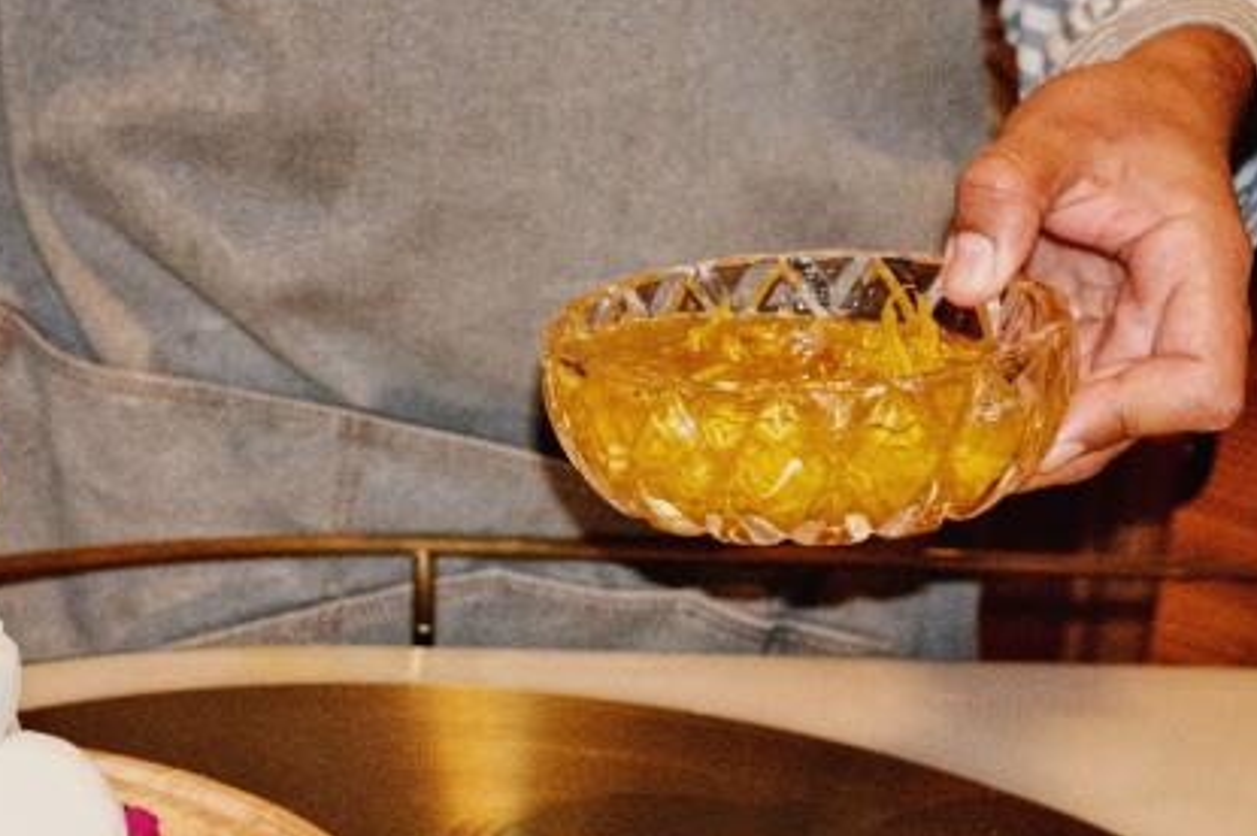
Input: how far between pixel <407, 98> and the amber syrup in bowl at pixel <804, 398>
(in centimetres) Tell me briefly.
Output: About 23 cm apart.
Input: How far from pixel <449, 464> is pixel <1249, 746>, in centimetres? Tell me briefly.
Output: Just about 27 cm.
Input: For this image, determine the depth of the amber syrup in bowl at pixel <804, 398>. (in centimetres) Tell me briefly.
Output: I'd say 113 cm.
Input: What's the camera depth reading for pixel <449, 464>, in centimetres? Tell me briefly.
Output: Pixel <449, 464> sits about 135 cm away.
Input: Range to pixel <1249, 746>, in centimetres? Tell me briefly.
Output: 127 cm.
Input: I want to know how far pixel <407, 98> is from the camera. (in centimetres) Tell me briefly.
Output: Around 130 cm.
Input: Does pixel <322, 464> lie beyond 80 cm of the camera? Yes or no?
Output: Yes.
